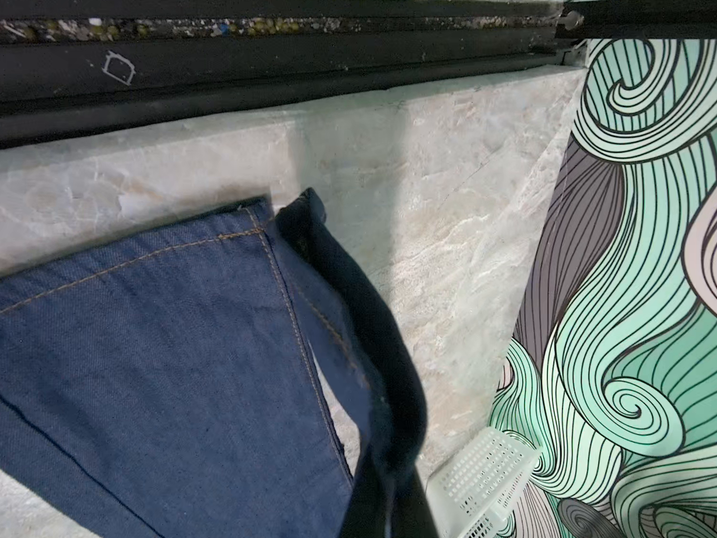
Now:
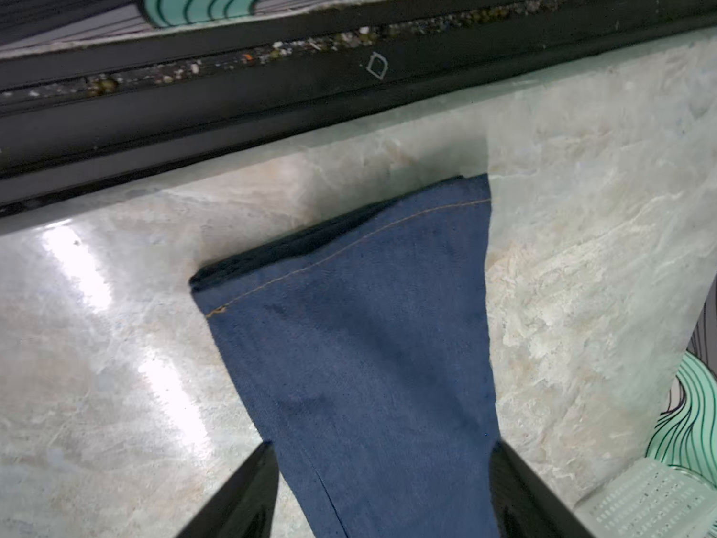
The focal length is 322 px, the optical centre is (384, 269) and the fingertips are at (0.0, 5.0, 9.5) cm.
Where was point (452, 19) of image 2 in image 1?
[229, 24]
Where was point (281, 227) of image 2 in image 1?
out of view
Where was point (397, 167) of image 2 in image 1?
[131, 199]
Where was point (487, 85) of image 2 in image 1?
[251, 112]
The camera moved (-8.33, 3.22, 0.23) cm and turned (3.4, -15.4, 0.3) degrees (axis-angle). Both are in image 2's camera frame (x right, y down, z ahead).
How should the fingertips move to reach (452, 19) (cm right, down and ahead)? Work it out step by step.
In image 1: (229, 24)
Lens distortion: small
With the camera's turn undone = (229, 24) rotated by (-3.4, 15.4, -0.3) degrees = (328, 72)
Disparity in x = 328 − 452 = -124 px
Pixels from centre = 328 − 384 = -56 px
Depth = (focal length × move right − pixels from centre × move ahead) / disparity = (322 × (-8.33) − (-56) × 0.23) / (-124) = (-2682.26 − (-12.88)) / (-124) = -2669.38 / (-124) = 21.5 cm
Right of the camera ≈ 4.6 cm
Down from the camera ≈ -15.7 cm
Offset = (right, down, depth) − fingertips = (4.6, -15.7, 21.5) − (0.0, 5.0, 9.5) = (4.6, -20.7, 12.0) cm
Between the fingers? no
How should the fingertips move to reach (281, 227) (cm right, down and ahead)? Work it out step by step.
In image 1: out of view, so can't triangulate
Depth ≈ 16.6 cm
Right of the camera ≈ -5.3 cm
Down from the camera ≈ -2.0 cm
Offset = (right, down, depth) − fingertips = (-5.3, -2.0, 16.6) − (0.0, 5.0, 9.5) = (-5.3, -7.0, 7.1) cm
Between the fingers? no
